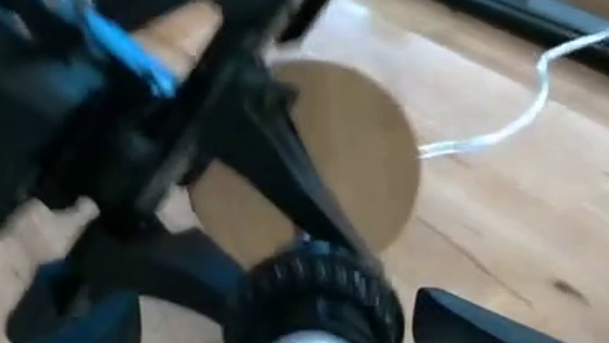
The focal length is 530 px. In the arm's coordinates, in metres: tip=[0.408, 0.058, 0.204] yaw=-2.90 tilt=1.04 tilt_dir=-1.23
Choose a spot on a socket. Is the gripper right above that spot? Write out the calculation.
Socket: pixel (322, 304)
Where the gripper would land: below the image
Offset right in the image ≈ 0.009 m
Offset up in the image ≈ 0.019 m
Image right, in the arm's axes = (cos(yaw), sin(yaw)) = (cos(-2.90), sin(-2.90)) = (-0.971, -0.239)
Image up, in the arm's axes = (-sin(yaw), cos(yaw)) = (0.239, -0.971)
Move = offset right × image right + offset up × image up = 0.009 × (-0.971, -0.239) + 0.019 × (0.239, -0.971) = (-0.004, -0.021) m
Goal = tip + move = (0.408, 0.058) + (-0.004, -0.021) = (0.404, 0.037) m
Length of the move = √((-0.004)² + (-0.021)²) = 0.021 m
Lined up (within 0.02 m)? 0.021 ≥ 0.02, so no
